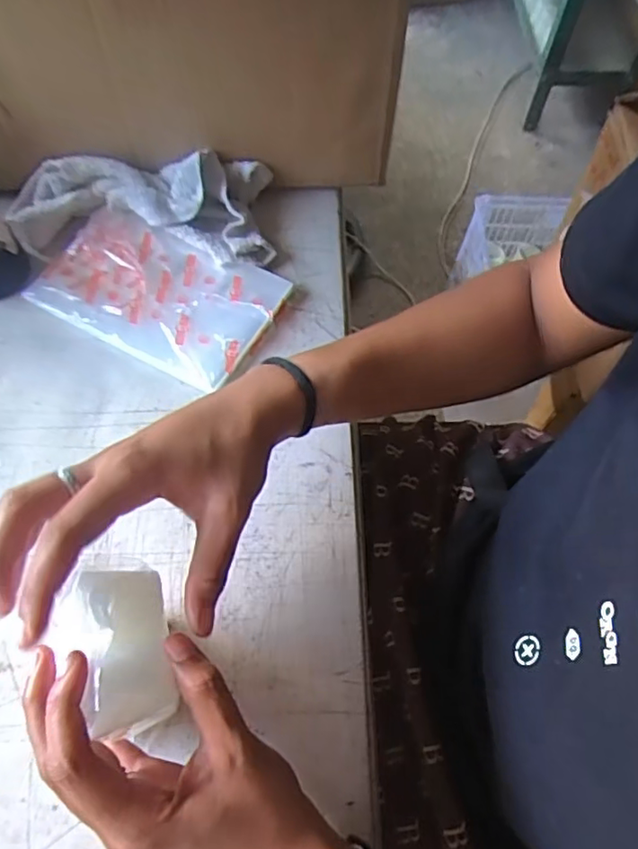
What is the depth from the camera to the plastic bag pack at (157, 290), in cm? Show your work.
Opposite edges: (70, 243), (257, 341)
Real size parallel to the image plane ≈ 16.5 cm
Apparent size = √((257 − 70)² + (341 − 243)²) = 211 px
Focal length ≈ 590 px
Depth = focal length × real size / apparent size = 590 × 16.5 / 211 = 46.1 cm
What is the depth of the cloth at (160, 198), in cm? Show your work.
Opposite edges: (5, 220), (260, 231)
Real size parallel to the image plane ≈ 20.3 cm
Apparent size = √((260 − 5)² + (231 − 220)²) = 255 px
Depth = focal length × real size / apparent size = 590 × 20.3 / 255 = 47.0 cm
